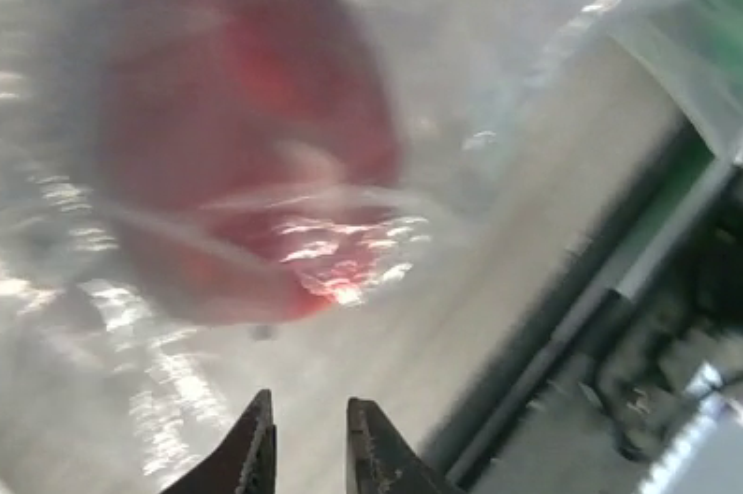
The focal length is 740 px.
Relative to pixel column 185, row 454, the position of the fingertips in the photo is higher.
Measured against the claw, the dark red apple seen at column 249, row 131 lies left.
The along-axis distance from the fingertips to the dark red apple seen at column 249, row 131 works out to 9.8 centimeters.
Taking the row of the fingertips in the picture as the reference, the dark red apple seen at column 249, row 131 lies above it.
